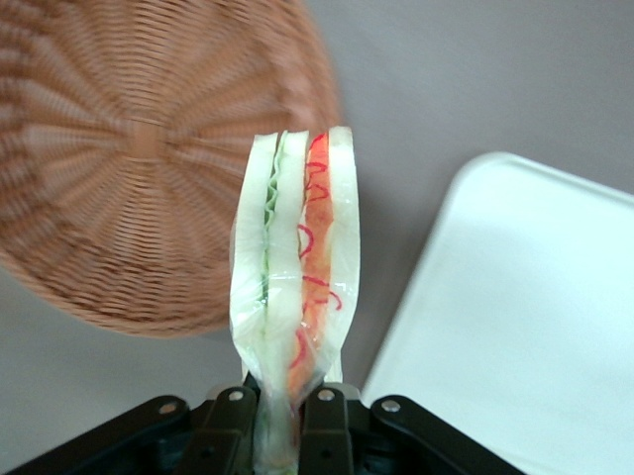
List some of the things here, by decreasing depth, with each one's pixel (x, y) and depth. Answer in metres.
white plastic tray: [513, 326]; 0.319 m
brown wicker basket: [128, 128]; 0.292 m

